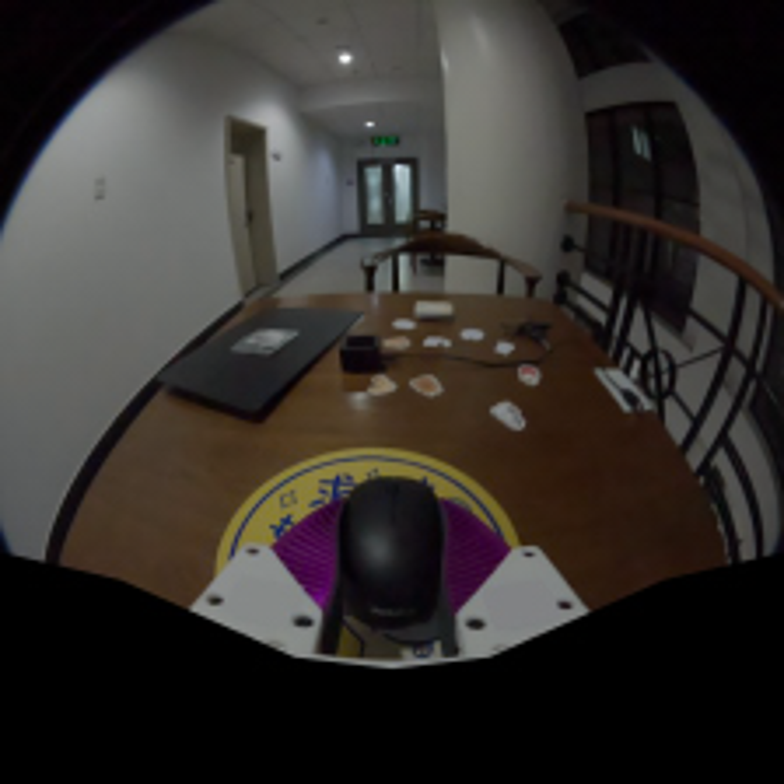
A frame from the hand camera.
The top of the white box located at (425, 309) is two centimetres above the tabletop.
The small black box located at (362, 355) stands three centimetres high.
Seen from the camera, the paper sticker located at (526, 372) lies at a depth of thirty-eight centimetres.
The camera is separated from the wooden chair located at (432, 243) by one hundred eighteen centimetres.
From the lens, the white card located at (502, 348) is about forty-four centimetres away.
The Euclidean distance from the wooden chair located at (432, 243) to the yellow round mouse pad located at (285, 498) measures one hundred twenty-two centimetres.
